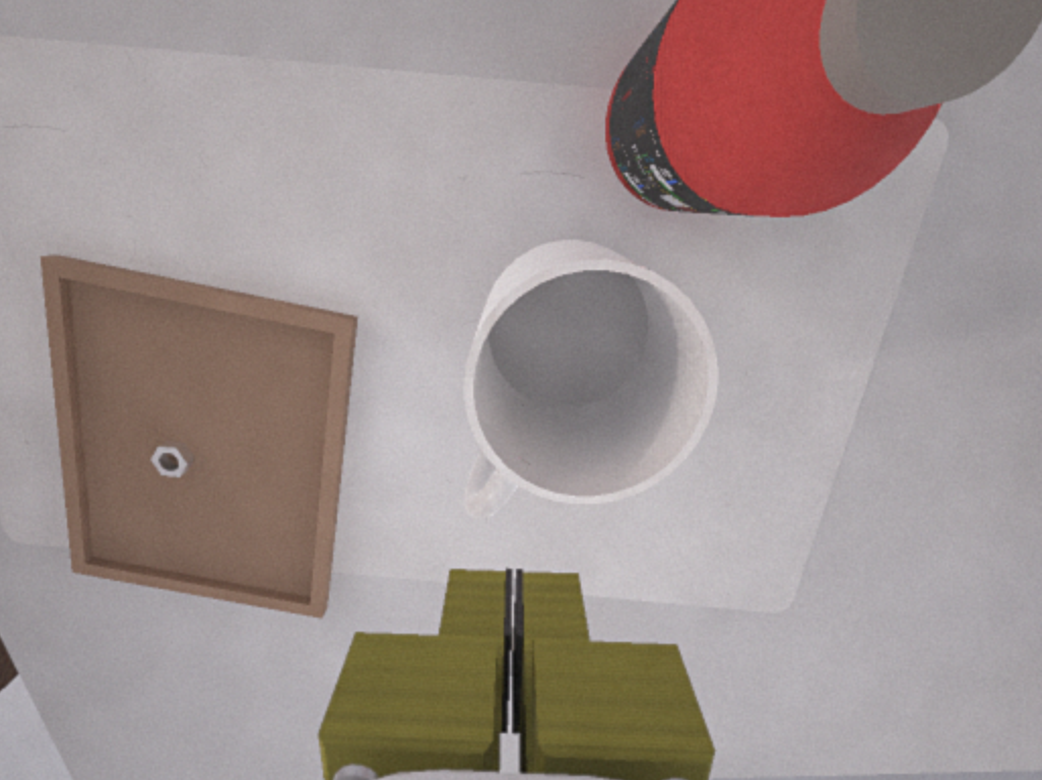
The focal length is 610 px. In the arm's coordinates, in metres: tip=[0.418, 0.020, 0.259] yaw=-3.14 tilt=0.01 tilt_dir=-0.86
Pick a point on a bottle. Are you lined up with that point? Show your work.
Bottle: pixel (778, 98)
Spot straight below the gripper: (517, 369)
Error right in the image ≈ 0.051 m
Error up in the image ≈ 0.095 m
Image right, in the arm's axes = (cos(yaw), sin(yaw)) = (cos(-3.14), sin(-3.14)) = (-1.000, -0.002)
Image up, in the arm's axes = (-sin(yaw), cos(yaw)) = (0.002, -1.000)
Move = error right × image right + error up × image up = 0.051 × (-1.000, -0.002) + 0.095 × (0.002, -1.000) = (-0.051, -0.095) m
Target = tip + move = (0.418, 0.020) + (-0.051, -0.095) = (0.367, -0.075) m
Length of the move = √((-0.051)² + (-0.095)²) = 0.108 m
Lined up (within 0.02 m)? 0.108 ≥ 0.02, so no
